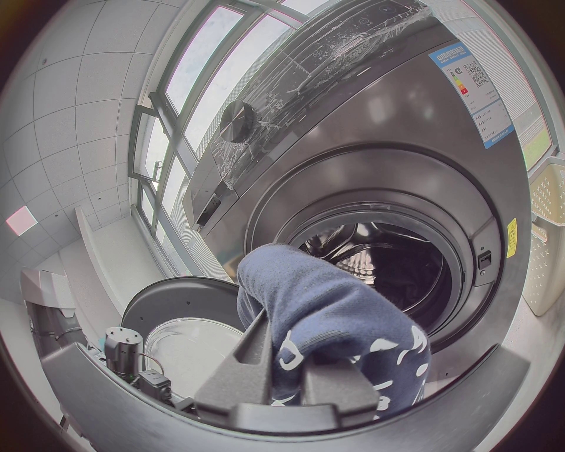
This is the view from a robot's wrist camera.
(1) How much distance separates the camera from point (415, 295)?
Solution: 262 mm, roughly.
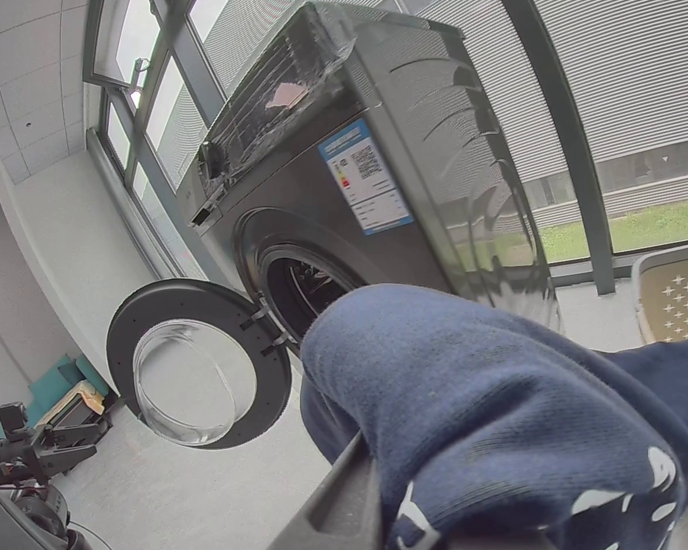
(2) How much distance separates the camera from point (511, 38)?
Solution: 594 mm, roughly.
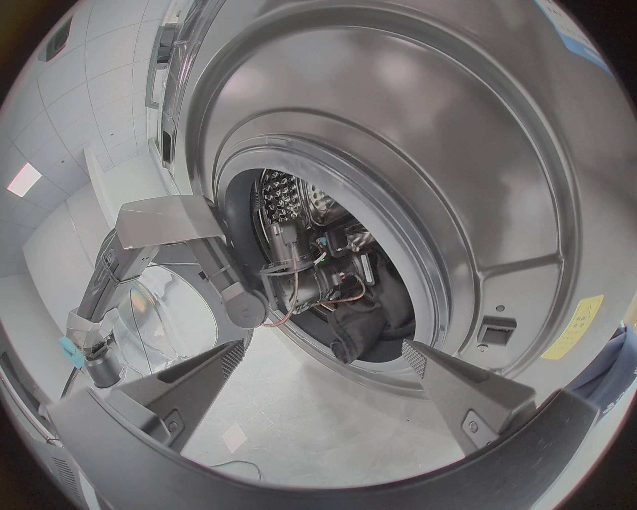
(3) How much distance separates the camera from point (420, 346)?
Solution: 82 mm, roughly.
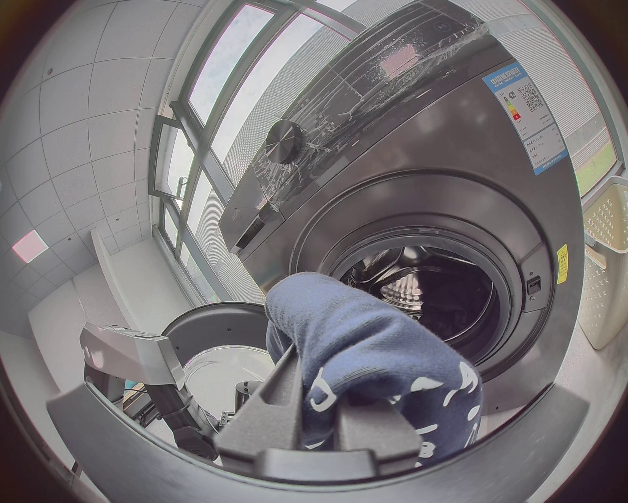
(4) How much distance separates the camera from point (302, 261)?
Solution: 301 mm, roughly.
